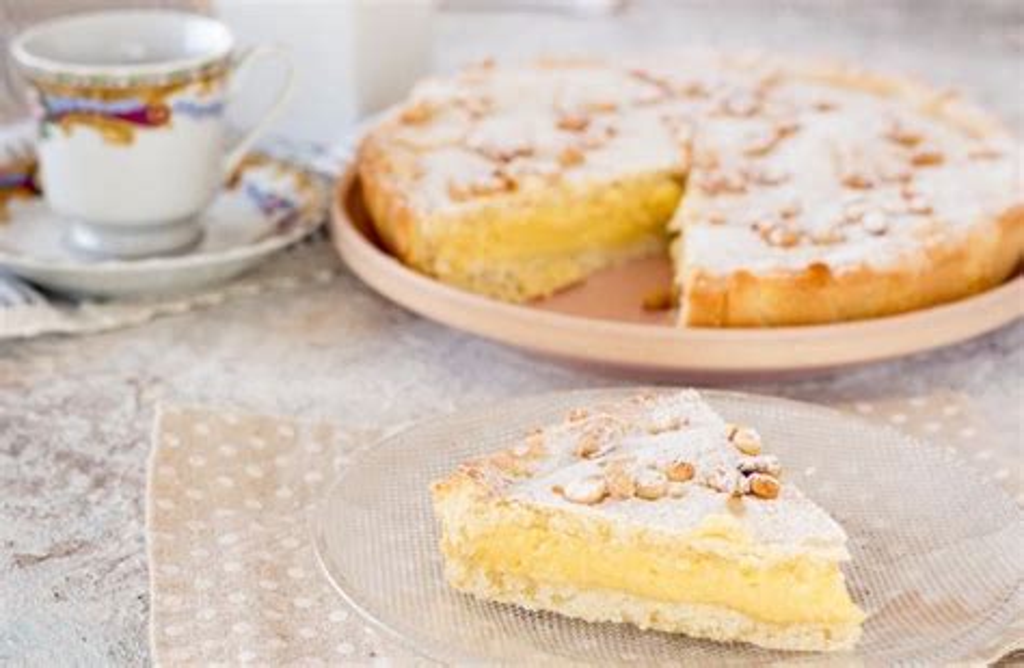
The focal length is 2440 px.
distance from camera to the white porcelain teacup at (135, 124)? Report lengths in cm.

The range from the camera to the white porcelain teacup at (135, 124) is 81.1 centimeters.

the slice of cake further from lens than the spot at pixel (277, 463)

Nope

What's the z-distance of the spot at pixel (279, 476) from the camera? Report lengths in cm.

In camera coordinates, the spot at pixel (279, 476) has a depth of 70.5 centimeters.

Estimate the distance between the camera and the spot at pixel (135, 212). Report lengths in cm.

The depth of the spot at pixel (135, 212) is 82.7 centimeters.

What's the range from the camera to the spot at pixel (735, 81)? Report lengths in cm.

The distance between the camera and the spot at pixel (735, 81) comes out to 92.8 centimeters.

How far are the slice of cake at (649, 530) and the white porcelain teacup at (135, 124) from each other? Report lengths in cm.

The direct distance between the slice of cake at (649, 530) and the white porcelain teacup at (135, 124) works out to 28.3 centimeters.

